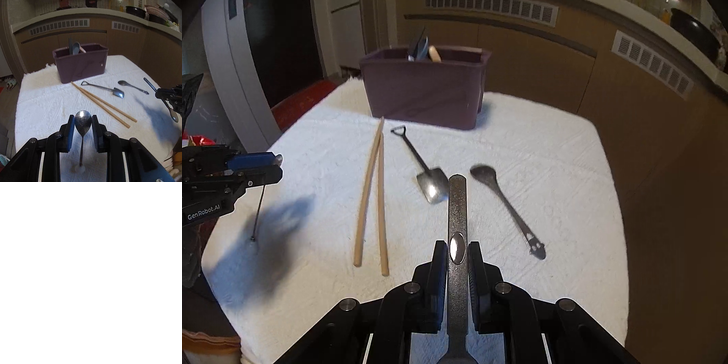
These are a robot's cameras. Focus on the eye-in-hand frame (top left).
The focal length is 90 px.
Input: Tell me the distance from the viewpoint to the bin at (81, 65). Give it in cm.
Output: 27.4 cm.
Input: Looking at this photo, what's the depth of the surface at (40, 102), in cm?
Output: 23.7 cm.
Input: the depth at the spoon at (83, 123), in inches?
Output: 4.3 in.
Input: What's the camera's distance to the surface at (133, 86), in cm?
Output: 30.1 cm.
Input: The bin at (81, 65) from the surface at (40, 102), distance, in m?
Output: 0.179 m.
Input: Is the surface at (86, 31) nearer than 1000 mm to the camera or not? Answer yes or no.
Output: Yes.
